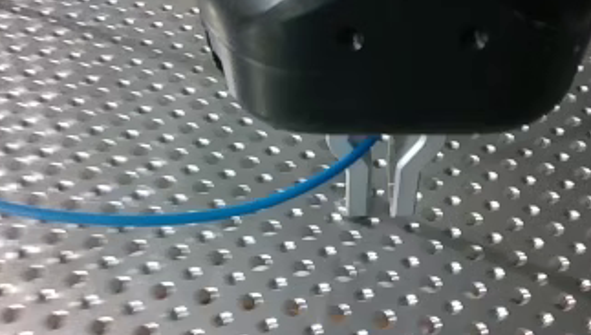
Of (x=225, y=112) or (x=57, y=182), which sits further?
(x=225, y=112)

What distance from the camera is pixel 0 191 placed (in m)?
0.295

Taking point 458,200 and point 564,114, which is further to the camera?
point 564,114

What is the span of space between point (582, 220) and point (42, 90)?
0.311m

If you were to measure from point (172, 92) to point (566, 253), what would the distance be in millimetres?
235

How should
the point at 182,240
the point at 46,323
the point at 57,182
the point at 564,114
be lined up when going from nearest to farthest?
the point at 46,323
the point at 182,240
the point at 57,182
the point at 564,114

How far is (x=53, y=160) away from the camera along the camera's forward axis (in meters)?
0.307

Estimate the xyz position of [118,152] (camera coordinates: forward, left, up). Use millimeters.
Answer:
(309, 96, 8)

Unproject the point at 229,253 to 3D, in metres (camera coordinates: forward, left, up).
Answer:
(0.266, 0.031, -0.041)

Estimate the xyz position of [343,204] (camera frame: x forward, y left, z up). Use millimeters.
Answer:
(281, -24, -19)

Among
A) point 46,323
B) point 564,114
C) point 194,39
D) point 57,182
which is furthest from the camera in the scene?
point 194,39

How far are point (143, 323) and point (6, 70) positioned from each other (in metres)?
0.202

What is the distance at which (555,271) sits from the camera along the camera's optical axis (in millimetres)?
255

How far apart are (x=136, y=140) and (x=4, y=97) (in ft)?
0.298

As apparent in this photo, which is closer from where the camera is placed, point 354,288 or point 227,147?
point 354,288

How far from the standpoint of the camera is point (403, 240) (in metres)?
0.268

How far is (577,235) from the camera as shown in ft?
0.876

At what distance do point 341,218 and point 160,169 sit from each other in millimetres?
100

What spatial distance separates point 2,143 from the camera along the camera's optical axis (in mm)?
316

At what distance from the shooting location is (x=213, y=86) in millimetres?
343

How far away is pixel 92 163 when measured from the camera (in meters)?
0.304

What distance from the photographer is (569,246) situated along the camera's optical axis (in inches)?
10.43

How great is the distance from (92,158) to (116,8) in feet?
0.460
